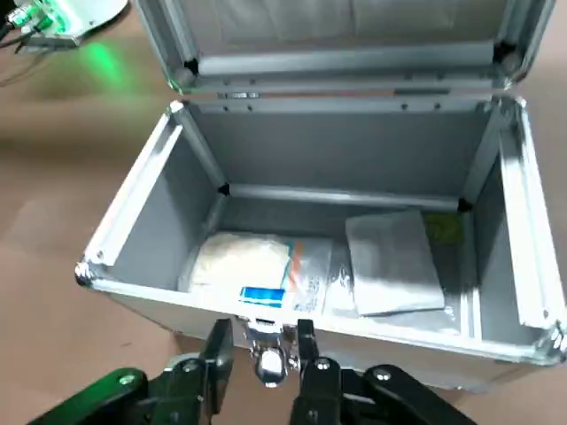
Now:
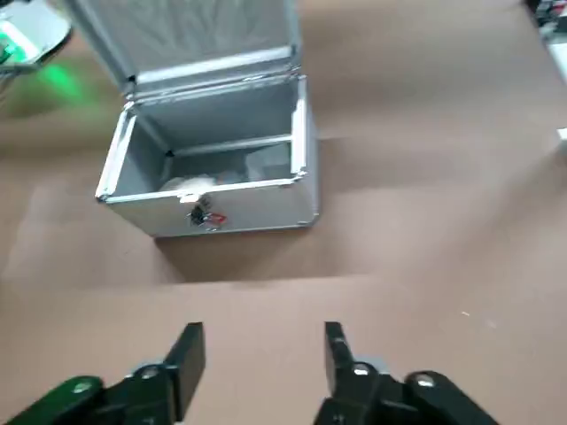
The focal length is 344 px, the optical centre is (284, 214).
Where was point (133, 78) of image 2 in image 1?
[193, 64]
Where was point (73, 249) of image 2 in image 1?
[48, 311]
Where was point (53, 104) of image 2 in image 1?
[87, 89]
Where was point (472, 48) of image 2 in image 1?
out of view
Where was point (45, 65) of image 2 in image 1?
[89, 43]
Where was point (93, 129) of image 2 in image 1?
[124, 131]
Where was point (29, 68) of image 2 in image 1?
[69, 44]
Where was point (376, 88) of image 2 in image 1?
out of view
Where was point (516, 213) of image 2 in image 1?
out of view
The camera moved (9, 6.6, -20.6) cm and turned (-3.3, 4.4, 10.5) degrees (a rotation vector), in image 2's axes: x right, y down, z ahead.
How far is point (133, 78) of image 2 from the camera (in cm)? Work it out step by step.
Match in image 1: (193, 64)
Lens distortion: small
Corrected for the turn = (193, 64) rotated by (3.3, -4.4, -10.5) degrees = (132, 58)
Shift in y = 58 - 78 = -20 px
Pixels from centre = 58 - 214 = -156 px
Depth = (focal length * move down - pixels from centre * move ahead) / shift = (344 * 6.6 - (-156) * (-20.6)) / (-20) = (2270.4 - 3213.6) / (-20) = -943.2 / (-20) = 47.2 cm
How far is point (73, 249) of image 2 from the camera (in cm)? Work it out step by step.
Match in image 1: (48, 311)
Lens distortion: small
Corrected for the turn = (48, 311) rotated by (3.3, -4.4, -10.5) degrees = (33, 340)
Shift in y = 340 - 249 = 91 px
Pixels from centre = 340 - 214 = 126 px
Depth = (focal length * move down - pixels from centre * move ahead) / shift = (344 * 6.6 - 126 * (-20.6)) / 91 = (2270.4 - (-2595.6)) / 91 = 4866 / 91 = 53.5 cm
